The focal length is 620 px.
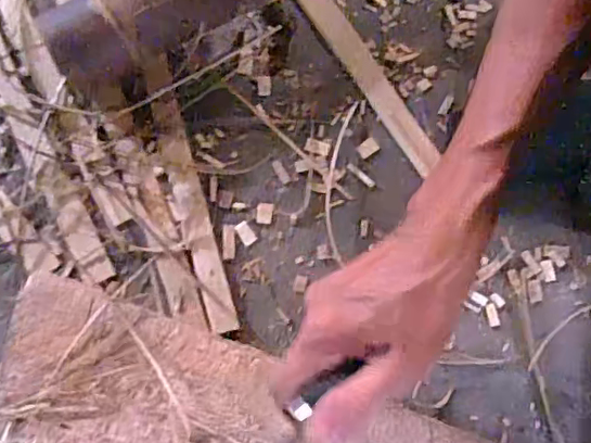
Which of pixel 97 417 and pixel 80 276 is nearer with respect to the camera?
pixel 97 417

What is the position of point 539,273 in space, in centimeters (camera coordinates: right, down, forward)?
(20.1, 4.1, 50.8)

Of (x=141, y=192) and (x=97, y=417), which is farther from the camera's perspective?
(x=141, y=192)

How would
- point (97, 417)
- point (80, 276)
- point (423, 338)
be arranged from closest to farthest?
1. point (423, 338)
2. point (97, 417)
3. point (80, 276)

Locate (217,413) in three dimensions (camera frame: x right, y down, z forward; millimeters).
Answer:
(-55, 133, 447)

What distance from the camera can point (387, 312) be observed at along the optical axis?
321mm

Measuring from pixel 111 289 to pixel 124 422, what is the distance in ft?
0.345

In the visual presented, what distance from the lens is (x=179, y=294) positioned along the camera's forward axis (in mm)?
501

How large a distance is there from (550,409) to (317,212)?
24.2cm

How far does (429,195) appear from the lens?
1.127 ft

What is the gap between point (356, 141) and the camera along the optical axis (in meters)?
0.521

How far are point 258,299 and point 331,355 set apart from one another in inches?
7.24

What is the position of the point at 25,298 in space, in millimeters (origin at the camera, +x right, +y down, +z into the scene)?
(-194, 53, 453)

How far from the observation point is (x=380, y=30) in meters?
0.534

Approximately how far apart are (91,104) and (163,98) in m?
0.060

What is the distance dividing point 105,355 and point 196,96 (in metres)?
0.219

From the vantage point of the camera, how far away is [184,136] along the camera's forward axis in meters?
0.516

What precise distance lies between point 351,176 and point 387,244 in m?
0.181

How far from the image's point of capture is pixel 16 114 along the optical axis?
0.518 meters

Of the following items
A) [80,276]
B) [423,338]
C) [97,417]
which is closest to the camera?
[423,338]

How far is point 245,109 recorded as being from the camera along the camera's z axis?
0.522 meters

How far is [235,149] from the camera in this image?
519mm
